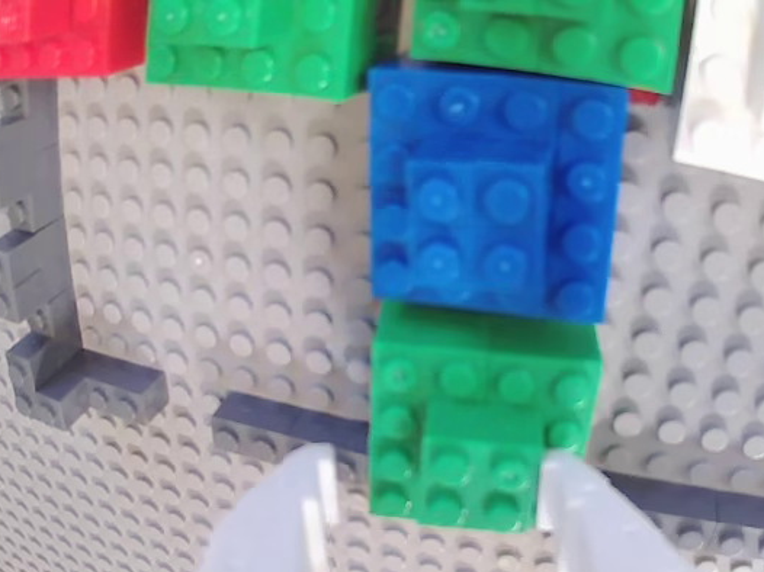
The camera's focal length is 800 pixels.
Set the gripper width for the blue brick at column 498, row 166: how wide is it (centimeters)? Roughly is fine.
3 centimeters.
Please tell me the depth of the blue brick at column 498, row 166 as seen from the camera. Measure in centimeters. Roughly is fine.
9 centimeters.
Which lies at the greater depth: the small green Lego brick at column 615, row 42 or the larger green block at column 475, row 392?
The larger green block.
